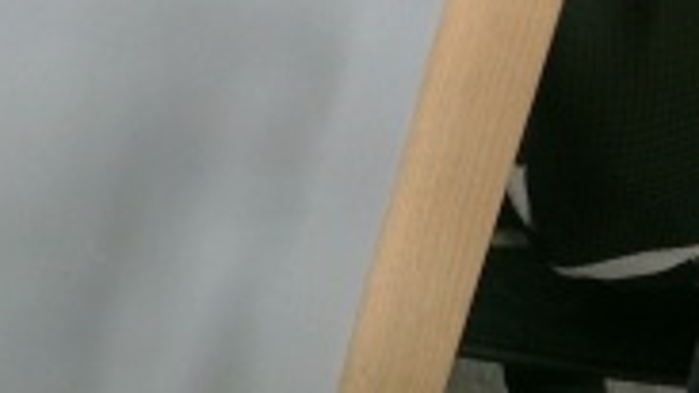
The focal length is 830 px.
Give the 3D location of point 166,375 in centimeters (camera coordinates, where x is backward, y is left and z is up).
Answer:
(-17.2, 3.9, -3.8)

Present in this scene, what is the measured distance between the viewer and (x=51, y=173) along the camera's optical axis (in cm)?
15.8

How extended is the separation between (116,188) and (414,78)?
6.6cm

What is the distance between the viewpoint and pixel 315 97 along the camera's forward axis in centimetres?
17.2

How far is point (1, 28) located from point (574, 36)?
0.140 meters

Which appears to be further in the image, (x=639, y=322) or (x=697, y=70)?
(x=639, y=322)

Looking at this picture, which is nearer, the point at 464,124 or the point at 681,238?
the point at 464,124

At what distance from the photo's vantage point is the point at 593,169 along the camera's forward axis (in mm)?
240

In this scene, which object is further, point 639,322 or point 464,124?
point 639,322

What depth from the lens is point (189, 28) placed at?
16.2 centimetres

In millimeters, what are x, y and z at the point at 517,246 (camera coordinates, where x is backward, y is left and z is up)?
(-323, -61, -19)

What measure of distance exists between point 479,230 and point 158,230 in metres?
0.076

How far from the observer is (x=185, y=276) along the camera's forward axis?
17.0 cm

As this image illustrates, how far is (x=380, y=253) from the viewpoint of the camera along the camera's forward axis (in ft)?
0.618

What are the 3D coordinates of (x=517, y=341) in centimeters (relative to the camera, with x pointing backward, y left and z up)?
(-35.1, -6.7, -6.0)

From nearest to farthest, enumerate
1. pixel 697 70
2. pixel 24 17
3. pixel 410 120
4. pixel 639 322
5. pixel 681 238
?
pixel 24 17 → pixel 410 120 → pixel 697 70 → pixel 681 238 → pixel 639 322

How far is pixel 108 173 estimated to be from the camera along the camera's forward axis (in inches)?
6.35

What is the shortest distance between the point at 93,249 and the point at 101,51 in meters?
0.040

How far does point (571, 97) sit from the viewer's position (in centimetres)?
22.9

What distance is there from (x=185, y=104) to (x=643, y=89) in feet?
0.410

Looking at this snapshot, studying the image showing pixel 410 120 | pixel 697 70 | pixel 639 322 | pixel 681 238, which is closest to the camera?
pixel 410 120

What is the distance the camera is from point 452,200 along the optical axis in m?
0.194

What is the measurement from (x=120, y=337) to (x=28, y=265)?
0.024 metres
